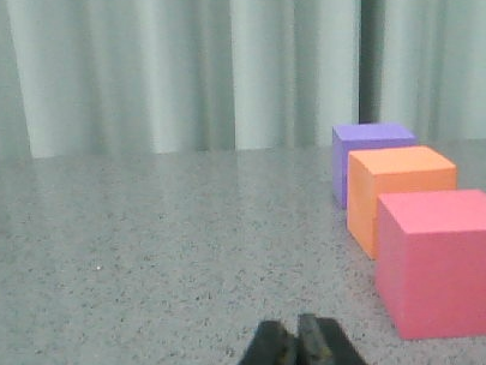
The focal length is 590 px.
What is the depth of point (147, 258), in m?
0.40
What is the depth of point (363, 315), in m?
0.33
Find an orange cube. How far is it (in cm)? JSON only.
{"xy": [399, 169], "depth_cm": 37.8}
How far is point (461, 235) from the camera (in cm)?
28.2
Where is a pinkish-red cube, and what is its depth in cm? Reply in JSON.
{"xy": [453, 245], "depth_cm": 28.3}
